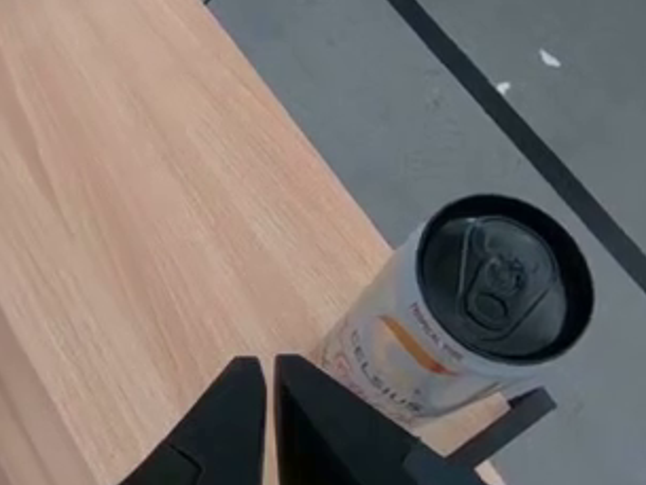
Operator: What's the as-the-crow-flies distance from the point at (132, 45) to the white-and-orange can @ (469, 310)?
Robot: ~11.4 in
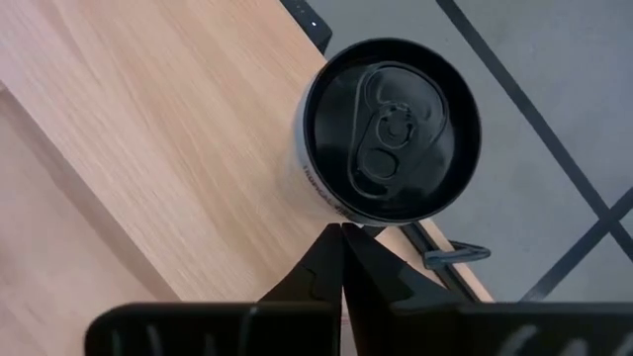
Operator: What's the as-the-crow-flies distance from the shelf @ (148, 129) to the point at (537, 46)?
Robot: ~70.1 in
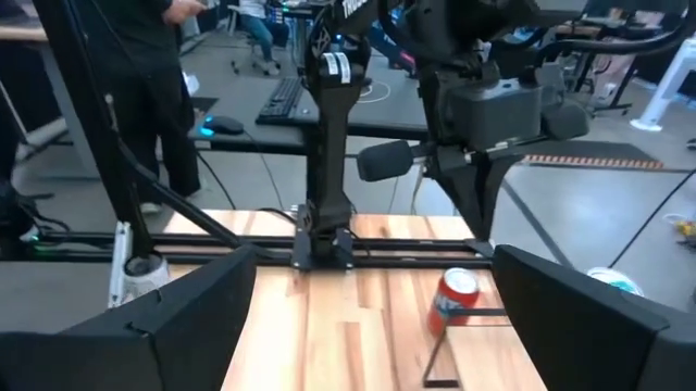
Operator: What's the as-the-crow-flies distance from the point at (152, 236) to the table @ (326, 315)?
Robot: ~16.2 in
